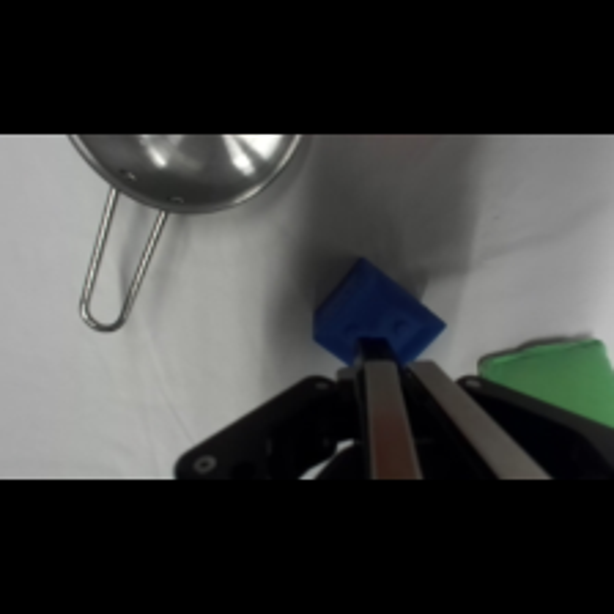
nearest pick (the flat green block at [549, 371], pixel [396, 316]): Pixel [396, 316].
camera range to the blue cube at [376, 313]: 0.185 m.
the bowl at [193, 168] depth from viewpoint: 0.208 m.
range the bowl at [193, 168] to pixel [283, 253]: 0.077 m.
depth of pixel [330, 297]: 0.224 m.
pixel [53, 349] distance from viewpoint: 0.251 m.
